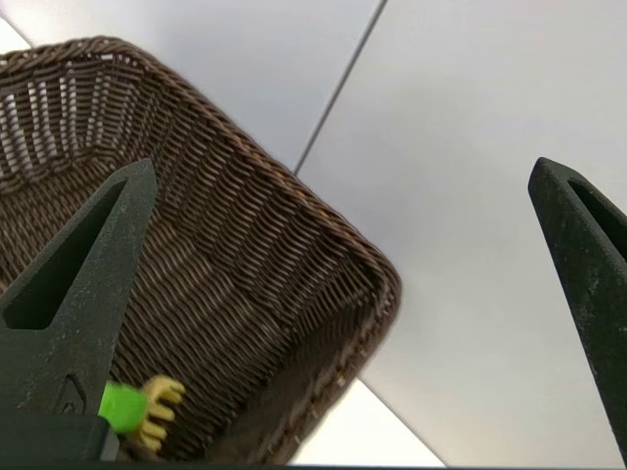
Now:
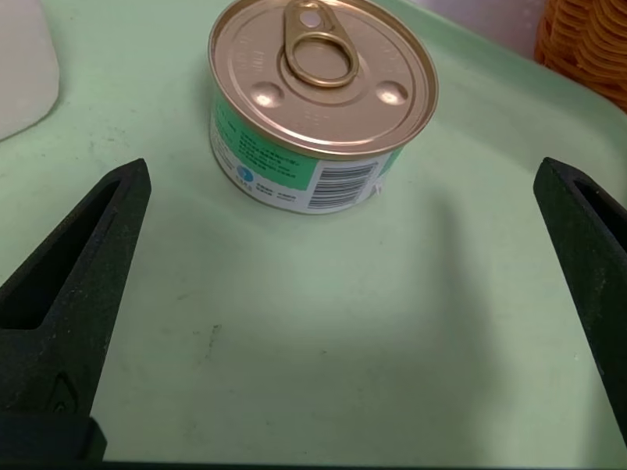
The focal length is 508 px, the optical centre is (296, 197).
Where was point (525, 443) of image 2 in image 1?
out of view
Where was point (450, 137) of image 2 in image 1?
out of view
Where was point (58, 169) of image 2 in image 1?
out of view
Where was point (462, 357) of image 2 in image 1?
out of view
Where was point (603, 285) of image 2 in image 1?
on the gripper
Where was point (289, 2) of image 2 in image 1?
out of view
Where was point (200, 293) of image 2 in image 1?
out of view
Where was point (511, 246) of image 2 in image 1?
out of view
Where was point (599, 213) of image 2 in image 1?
on the gripper
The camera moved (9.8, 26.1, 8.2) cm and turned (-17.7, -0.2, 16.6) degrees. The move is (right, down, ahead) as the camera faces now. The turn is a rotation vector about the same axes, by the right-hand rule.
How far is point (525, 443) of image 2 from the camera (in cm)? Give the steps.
In image 1: out of view, so can't triangulate
Depth ~ 13.1 cm
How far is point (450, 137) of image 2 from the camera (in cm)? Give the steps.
In image 1: out of view, so can't triangulate
Depth ~ 18.5 cm
